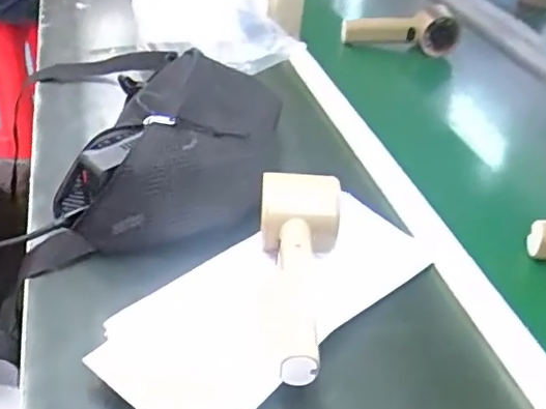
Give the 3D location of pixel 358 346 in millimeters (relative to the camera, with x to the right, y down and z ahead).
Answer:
(59, 97, 414)

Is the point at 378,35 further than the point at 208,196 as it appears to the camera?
Yes

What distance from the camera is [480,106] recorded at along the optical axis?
3.242ft

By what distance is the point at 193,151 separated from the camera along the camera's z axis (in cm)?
47.9

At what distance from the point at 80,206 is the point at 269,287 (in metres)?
0.159

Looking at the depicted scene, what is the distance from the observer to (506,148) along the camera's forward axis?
3.382ft

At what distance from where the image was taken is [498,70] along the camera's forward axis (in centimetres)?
94.9

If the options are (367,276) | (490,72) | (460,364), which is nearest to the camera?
(460,364)

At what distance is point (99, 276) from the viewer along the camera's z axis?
1.480 feet

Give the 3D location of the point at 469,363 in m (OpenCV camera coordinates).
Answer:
(0.133, 0.107, 0.408)

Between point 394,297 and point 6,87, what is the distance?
1369 mm

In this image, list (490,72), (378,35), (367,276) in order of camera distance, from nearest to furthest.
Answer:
(367,276), (378,35), (490,72)

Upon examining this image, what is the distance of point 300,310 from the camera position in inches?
17.59

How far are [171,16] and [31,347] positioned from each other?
702 millimetres

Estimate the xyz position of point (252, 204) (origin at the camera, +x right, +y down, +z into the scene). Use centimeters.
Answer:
(-1.7, 0.0, 48.5)

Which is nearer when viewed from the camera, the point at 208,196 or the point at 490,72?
the point at 208,196

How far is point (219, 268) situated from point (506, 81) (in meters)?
0.705

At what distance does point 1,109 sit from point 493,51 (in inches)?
47.70

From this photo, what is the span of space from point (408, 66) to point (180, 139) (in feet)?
1.603

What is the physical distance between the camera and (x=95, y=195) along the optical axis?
0.455 m

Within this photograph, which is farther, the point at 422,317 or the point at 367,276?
the point at 367,276

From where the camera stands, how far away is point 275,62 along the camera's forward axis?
2.246ft

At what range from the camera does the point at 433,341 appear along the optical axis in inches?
16.47
